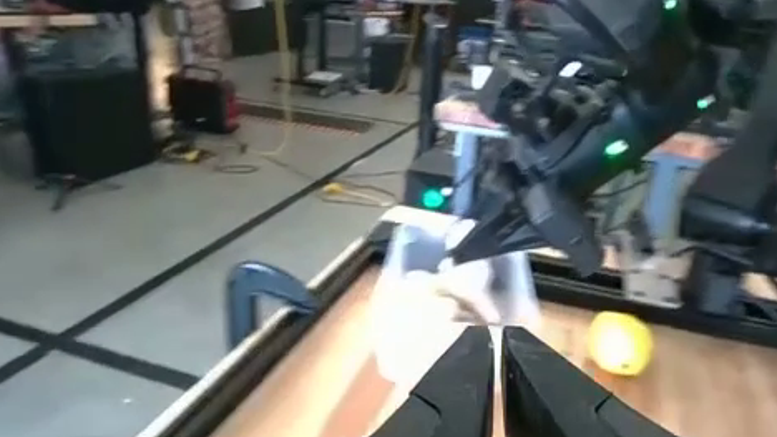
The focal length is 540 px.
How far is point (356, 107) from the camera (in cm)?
521.9
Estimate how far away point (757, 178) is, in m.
0.48
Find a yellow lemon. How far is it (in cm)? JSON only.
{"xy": [620, 336], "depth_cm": 45.8}
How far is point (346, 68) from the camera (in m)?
5.42
